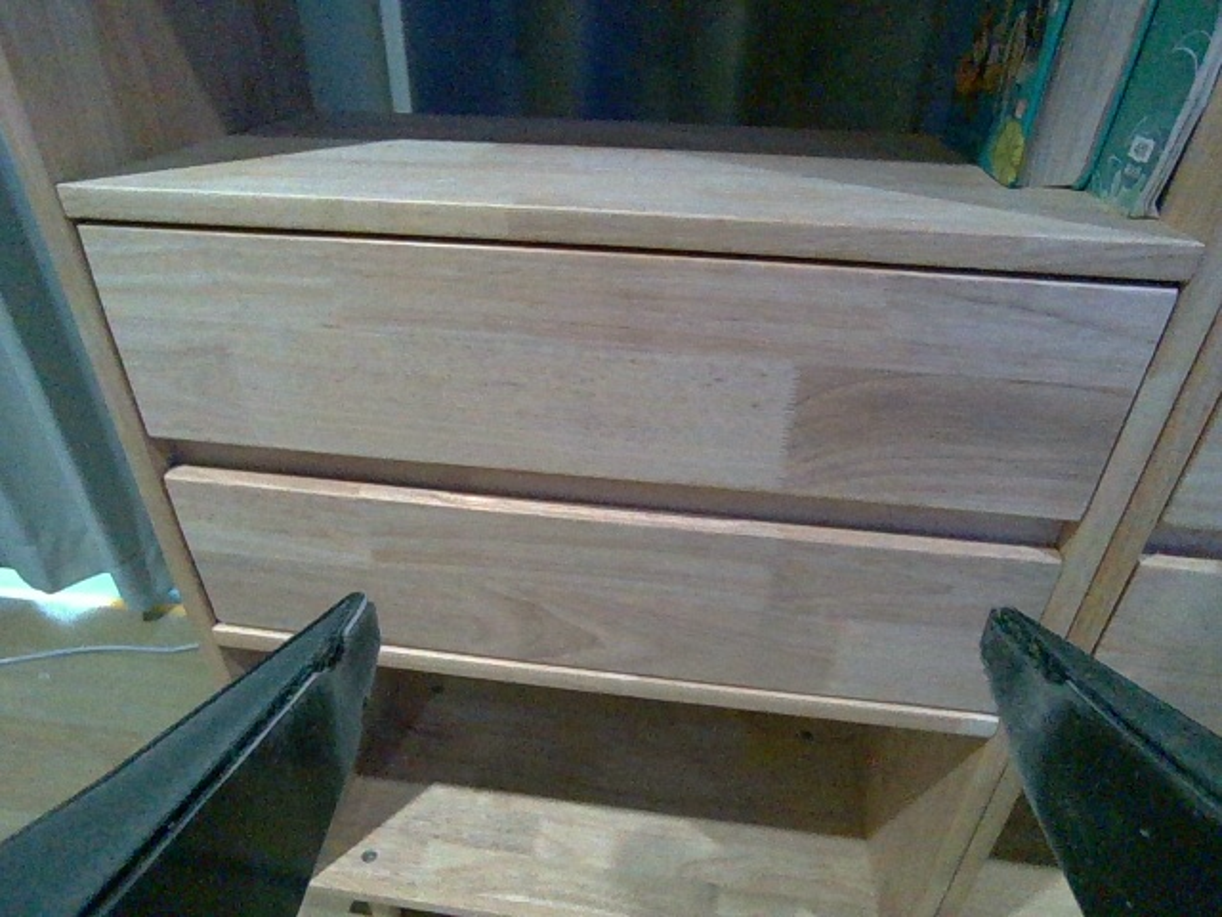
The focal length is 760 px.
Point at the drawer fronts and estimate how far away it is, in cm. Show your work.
Pixel: (613, 363)
Edges: (119, 350), (1123, 416)
Apparent size = sqrt((1123 - 119)**2 + (416 - 350)**2) = 1006 px
Real size ~ 54.9 cm
Depth = focal length * real size / apparent size = 760 * 54.9 / 1006 = 41.5 cm
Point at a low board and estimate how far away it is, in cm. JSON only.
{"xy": [571, 862], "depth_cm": 73.0}
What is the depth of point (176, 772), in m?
0.07
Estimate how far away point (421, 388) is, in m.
0.42
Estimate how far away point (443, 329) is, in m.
0.40
